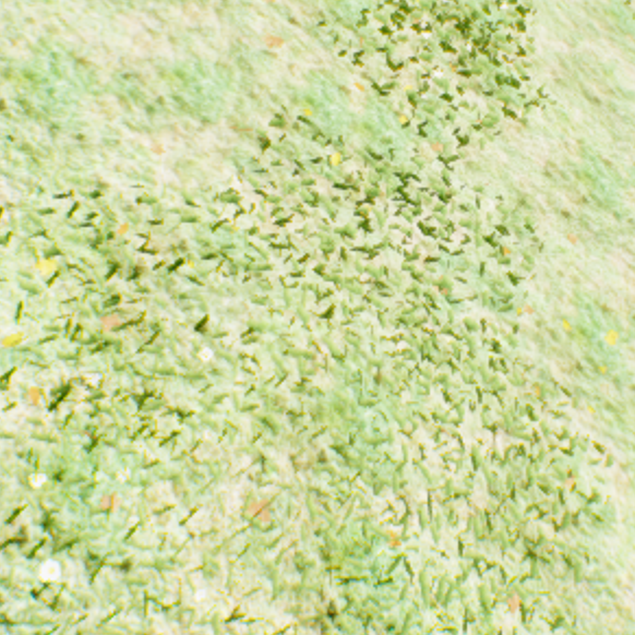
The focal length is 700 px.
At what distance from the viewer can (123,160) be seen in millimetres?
4400

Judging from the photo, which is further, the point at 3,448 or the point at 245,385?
the point at 245,385

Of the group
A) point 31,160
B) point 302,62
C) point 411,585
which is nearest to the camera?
point 411,585

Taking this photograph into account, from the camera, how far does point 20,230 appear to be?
13.4 feet

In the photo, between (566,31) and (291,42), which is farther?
(566,31)

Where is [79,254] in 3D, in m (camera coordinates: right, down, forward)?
(-1.27, -0.39, 4.12)

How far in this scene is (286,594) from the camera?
3772 millimetres

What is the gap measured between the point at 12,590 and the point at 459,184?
3.49 m

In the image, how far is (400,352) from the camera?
4.39 m

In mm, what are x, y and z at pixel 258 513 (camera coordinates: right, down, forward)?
(-252, 935, 3861)

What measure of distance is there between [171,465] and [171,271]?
41.4 inches

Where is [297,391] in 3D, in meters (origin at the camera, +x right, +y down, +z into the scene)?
(-0.08, 0.38, 4.15)

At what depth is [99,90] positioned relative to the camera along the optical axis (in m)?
4.54

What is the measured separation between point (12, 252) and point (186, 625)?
2.04 meters

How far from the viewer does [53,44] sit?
15.0 feet

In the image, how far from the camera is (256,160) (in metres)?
4.64

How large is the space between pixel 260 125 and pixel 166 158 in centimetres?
69

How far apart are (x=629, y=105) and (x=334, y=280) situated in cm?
375

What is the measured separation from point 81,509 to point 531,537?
239 cm

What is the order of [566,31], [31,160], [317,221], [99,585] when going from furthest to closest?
[566,31] → [317,221] → [31,160] → [99,585]

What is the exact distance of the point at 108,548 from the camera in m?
3.65

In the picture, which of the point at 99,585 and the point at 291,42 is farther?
the point at 291,42

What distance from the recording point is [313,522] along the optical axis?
392 centimetres
